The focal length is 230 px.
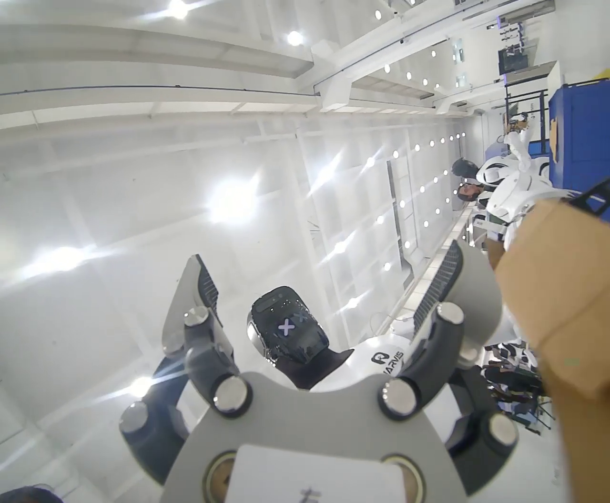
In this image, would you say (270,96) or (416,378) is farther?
(270,96)

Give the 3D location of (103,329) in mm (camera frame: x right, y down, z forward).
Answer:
(-2990, 1240, 3017)

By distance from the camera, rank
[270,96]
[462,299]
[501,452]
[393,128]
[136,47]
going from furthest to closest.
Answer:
[393,128], [270,96], [136,47], [462,299], [501,452]

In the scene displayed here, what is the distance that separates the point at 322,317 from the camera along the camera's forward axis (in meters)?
4.701

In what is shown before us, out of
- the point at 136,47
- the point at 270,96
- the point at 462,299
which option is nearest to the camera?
the point at 462,299

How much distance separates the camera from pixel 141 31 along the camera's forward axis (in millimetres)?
2503

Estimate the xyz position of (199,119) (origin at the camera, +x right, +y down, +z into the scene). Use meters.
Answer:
(-1.875, -2.053, 3.682)

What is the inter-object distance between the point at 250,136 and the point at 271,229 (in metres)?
1.769

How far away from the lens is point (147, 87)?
2836 millimetres

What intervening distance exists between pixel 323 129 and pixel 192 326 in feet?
18.079

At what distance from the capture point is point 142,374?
3212 mm

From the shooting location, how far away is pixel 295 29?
150.84 inches

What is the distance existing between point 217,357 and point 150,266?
407.9cm

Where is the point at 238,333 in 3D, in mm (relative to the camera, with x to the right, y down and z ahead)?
(-1246, 1543, 3800)

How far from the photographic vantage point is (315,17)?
159.42 inches

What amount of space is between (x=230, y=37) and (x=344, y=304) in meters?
5.194

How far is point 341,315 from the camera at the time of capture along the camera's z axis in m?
5.011

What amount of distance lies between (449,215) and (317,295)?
16.903ft

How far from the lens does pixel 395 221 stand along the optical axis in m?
6.185

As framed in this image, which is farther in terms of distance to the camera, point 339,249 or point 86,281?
point 339,249

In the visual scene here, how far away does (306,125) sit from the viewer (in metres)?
4.766

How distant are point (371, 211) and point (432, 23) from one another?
12.105ft
